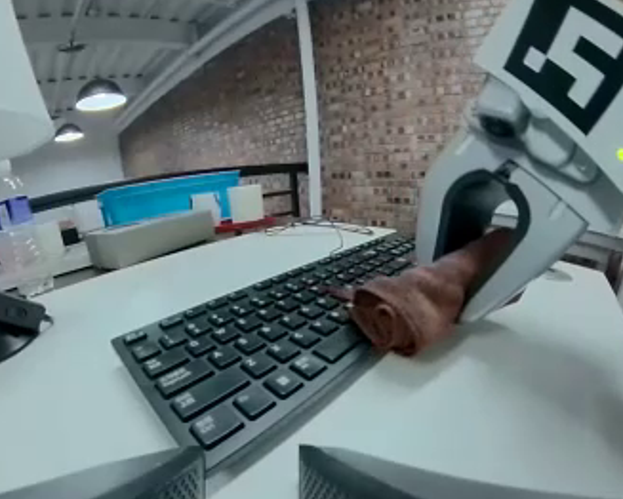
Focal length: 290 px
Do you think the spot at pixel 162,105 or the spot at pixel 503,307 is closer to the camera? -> spot at pixel 503,307
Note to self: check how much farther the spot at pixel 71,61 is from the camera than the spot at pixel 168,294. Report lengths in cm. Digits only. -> 262.4
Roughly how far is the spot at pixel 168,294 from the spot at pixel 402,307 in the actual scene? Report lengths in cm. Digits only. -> 25.0
